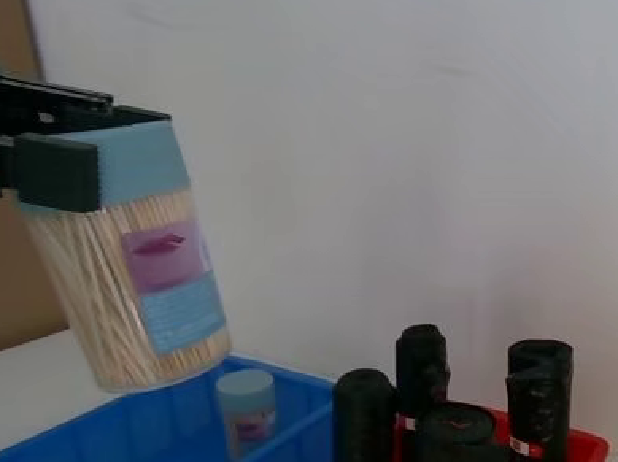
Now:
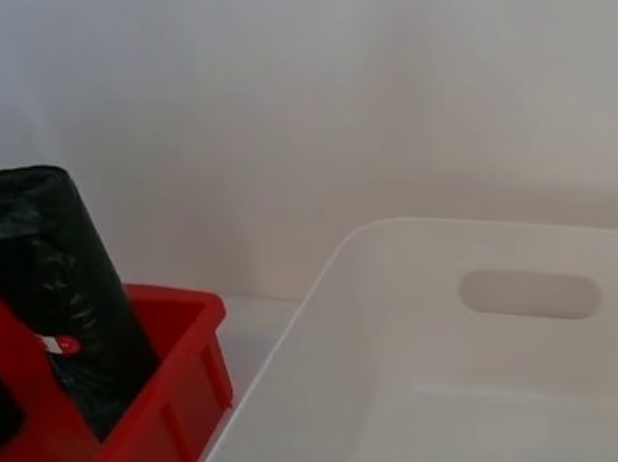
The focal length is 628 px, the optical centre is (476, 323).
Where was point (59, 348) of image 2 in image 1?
[528, 451]
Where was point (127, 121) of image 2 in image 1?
[541, 312]
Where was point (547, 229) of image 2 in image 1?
out of view
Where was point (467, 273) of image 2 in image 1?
out of view
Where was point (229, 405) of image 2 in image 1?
out of view
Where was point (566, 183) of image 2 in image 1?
out of view
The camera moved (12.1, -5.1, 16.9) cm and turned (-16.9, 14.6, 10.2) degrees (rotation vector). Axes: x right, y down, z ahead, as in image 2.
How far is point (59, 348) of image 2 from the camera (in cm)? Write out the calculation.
Same point in image 1: (528, 451)
Lens distortion: small
Without the rotation = (528, 451) rotated by (16.9, -14.6, -10.2) degrees = (372, 267)
Disparity in x = 372 − 59 = 313 px
Pixels from centre = 372 − 476 = -104 px
Depth = (focal length × move right − pixels from centre × move ahead) ÷ disparity = (628 × 12.1 − (-104) × 16.9) ÷ 313 = (7598.8 − (-1757.6)) ÷ 313 = 9356.4 ÷ 313 = 29.9 cm
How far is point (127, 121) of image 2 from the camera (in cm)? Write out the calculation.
Same point in image 1: (541, 312)
Lens distortion: small
Without the rotation = (541, 312) rotated by (16.9, -14.6, -10.2) degrees = (358, 122)
Disparity in x = 358 − 127 = 231 px
Pixels from centre = 358 − 476 = -118 px
Depth = (focal length × move right − pixels from centre × move ahead) ÷ disparity = (628 × 12.1 − (-118) × 16.9) ÷ 231 = (7598.8 − (-1994.2)) ÷ 231 = 9593 ÷ 231 = 41.5 cm
